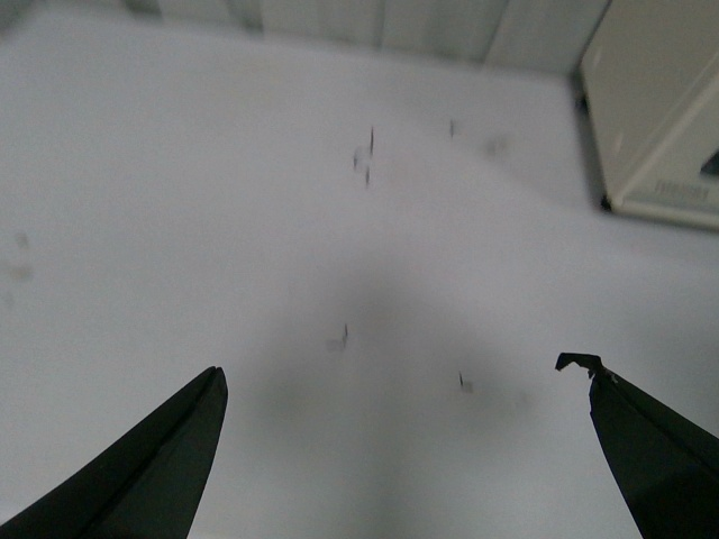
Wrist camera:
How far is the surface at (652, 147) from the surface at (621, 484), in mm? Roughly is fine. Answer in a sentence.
My estimate is 311 millimetres.

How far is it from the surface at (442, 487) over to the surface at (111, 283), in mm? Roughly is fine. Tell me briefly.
Somewhere around 283 millimetres.

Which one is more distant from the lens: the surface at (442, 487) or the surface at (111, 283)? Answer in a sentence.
The more distant is the surface at (111, 283).

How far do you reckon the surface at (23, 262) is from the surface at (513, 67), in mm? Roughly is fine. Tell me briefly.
Straight line: 513 millimetres.

